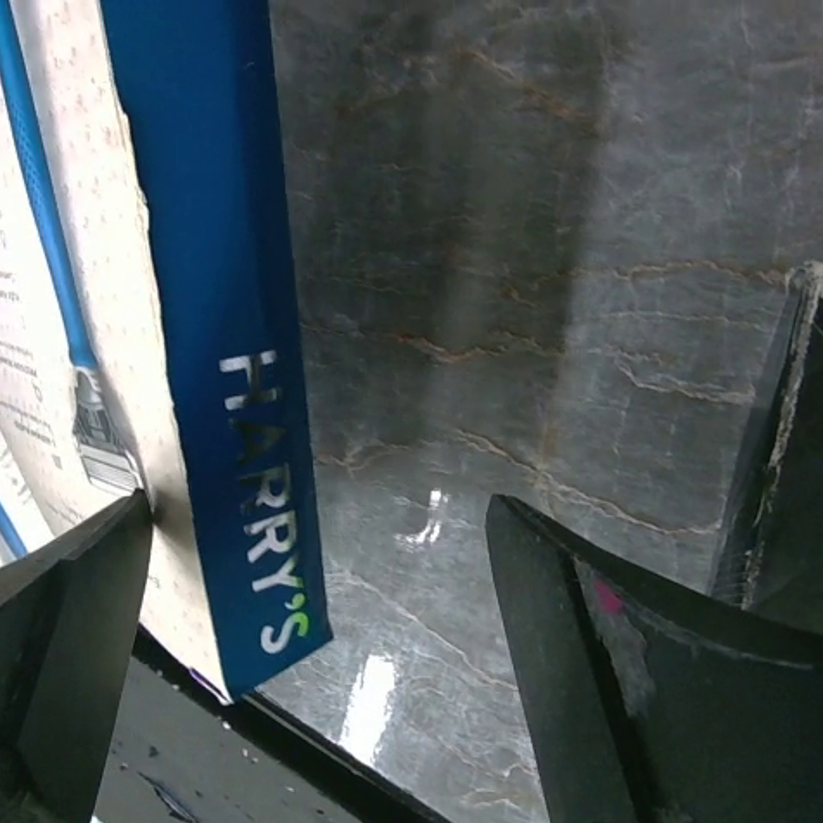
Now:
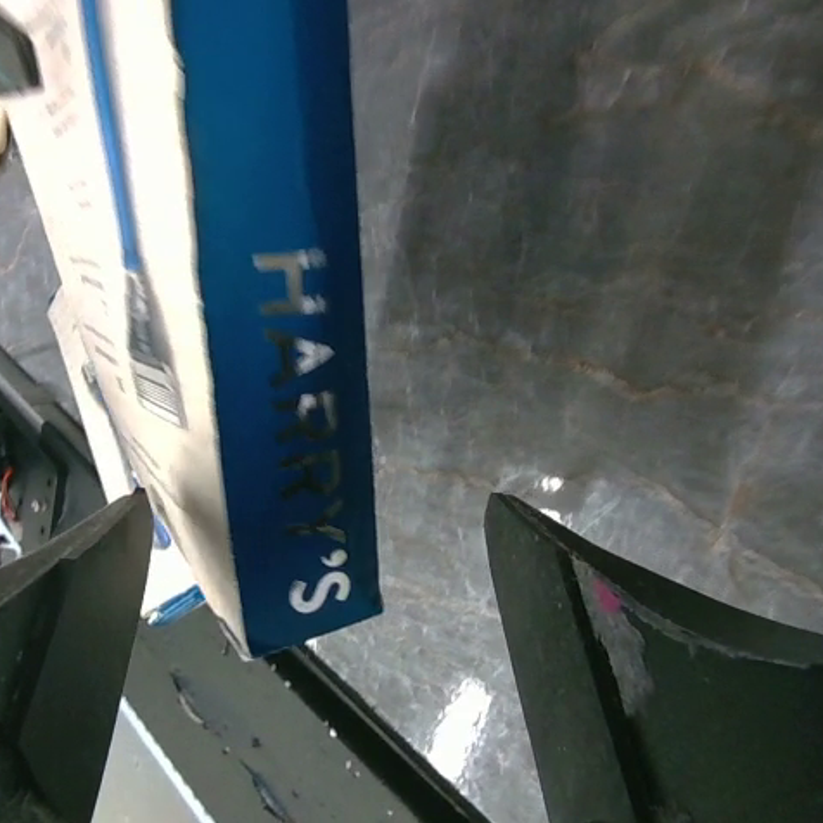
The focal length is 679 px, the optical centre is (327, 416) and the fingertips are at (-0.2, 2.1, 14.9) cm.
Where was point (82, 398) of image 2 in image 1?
out of view
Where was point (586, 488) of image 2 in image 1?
[422, 450]
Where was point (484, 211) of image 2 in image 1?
[299, 201]
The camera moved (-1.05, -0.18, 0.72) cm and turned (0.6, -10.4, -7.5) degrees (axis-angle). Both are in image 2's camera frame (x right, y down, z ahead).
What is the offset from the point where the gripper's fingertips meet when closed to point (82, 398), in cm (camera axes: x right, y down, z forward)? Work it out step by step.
Same point in image 1: out of view, so can't triangulate
Depth by eye: about 37.7 cm
Right of the camera = (x - centre x) * depth / focal length = (82 - 327) * 37.7 / 679 = -13.6 cm
Down from the camera = (y - centre y) * depth / focal length = (398 - 416) * 37.7 / 679 = -1.0 cm
Offset = (right, down, depth) - fingertips = (-13.6, -1.0, 37.7) - (-0.2, 2.1, 14.9) = (-13.4, -3.1, 22.8) cm
Between the fingers? no
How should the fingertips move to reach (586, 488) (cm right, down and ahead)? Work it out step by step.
Same point in image 1: (422, 450)
Lens distortion: small
Without the rotation = (422, 450) rotated by (-0.6, 10.4, 7.5) degrees = (546, 480)
Shift in x = 546 - 586 = -40 px
Pixels from centre = 546 - 327 = 219 px
Depth = (focal length * move right - pixels from centre * move ahead) / shift = (679 * (-1.05) - 219 * 0.72) / (-40) = (-712.95 - 157.68) / (-40) = -870.63 / (-40) = 21.8 cm
Right of the camera = (x - centre x) * depth / focal length = (586 - 327) * 21.8 / 679 = 8.3 cm
Down from the camera = (y - centre y) * depth / focal length = (488 - 416) * 21.8 / 679 = 2.3 cm
Offset = (right, down, depth) - fingertips = (8.3, 2.3, 21.8) - (-0.2, 2.1, 14.9) = (8.5, 0.2, 6.9) cm
Between the fingers? no
